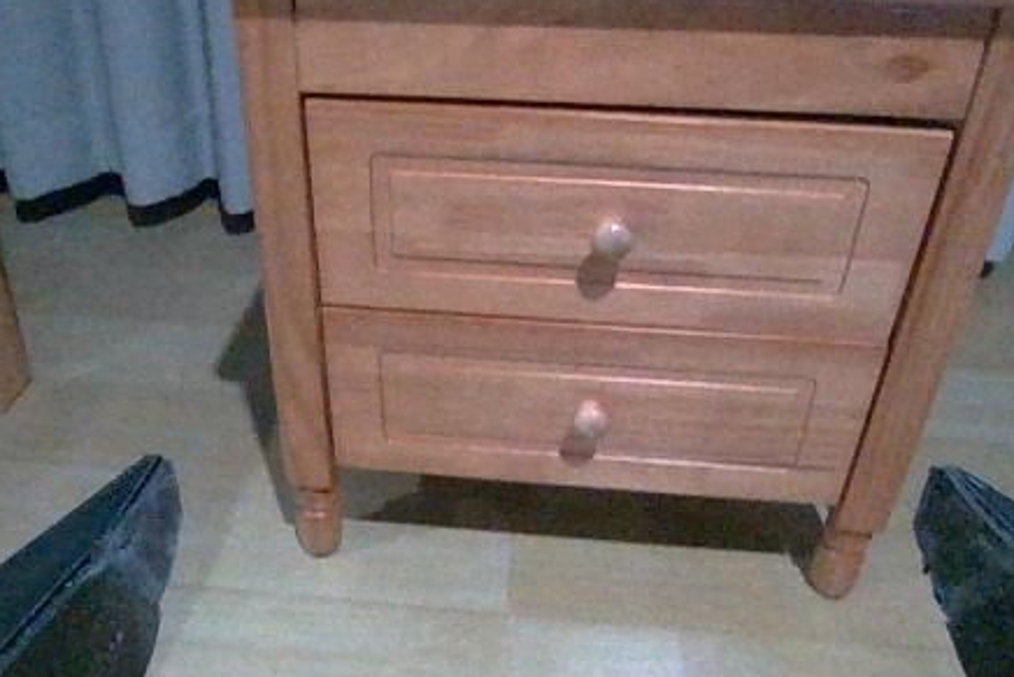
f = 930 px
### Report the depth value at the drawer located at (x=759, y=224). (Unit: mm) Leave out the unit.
545

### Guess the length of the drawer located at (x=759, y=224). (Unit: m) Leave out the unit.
0.358

